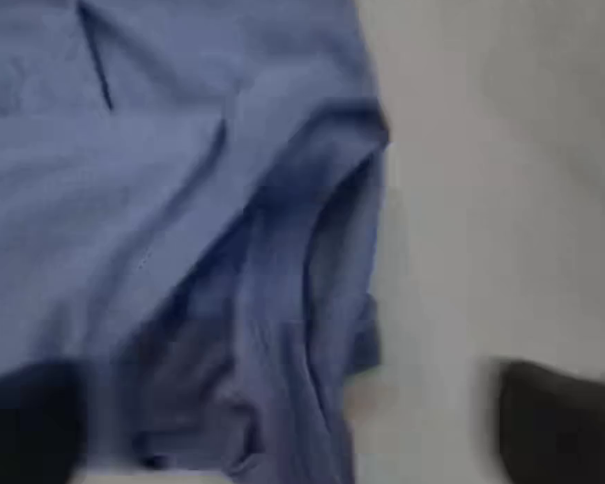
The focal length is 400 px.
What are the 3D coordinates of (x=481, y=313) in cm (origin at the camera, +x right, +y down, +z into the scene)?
(7.1, 3.0, 14.7)

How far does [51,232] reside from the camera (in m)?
0.175

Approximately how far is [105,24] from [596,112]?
29.3 centimetres

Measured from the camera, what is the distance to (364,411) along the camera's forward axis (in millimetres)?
149

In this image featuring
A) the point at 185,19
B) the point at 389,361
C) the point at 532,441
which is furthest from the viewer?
the point at 185,19

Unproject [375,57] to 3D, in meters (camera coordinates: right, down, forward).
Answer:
(0.033, -0.081, 0.161)

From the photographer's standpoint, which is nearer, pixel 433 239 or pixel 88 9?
pixel 433 239

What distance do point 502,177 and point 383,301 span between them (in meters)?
0.073

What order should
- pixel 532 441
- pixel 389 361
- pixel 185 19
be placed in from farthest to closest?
pixel 185 19 > pixel 389 361 > pixel 532 441

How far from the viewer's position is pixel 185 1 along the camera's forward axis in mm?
209

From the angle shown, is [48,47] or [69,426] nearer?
[69,426]

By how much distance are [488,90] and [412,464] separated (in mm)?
167

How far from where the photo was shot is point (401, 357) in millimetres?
148

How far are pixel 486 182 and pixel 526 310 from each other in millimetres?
56

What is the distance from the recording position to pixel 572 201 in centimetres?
15.4

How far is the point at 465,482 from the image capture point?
14.9 cm

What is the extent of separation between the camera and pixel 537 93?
0.527 ft

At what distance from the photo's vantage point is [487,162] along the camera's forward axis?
0.508 ft

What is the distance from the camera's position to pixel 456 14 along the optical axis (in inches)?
6.54

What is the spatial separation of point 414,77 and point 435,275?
86mm

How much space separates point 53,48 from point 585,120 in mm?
319

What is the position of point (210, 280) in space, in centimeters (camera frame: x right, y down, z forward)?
(-4.2, 1.9, 18.0)

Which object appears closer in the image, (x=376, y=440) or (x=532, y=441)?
(x=532, y=441)
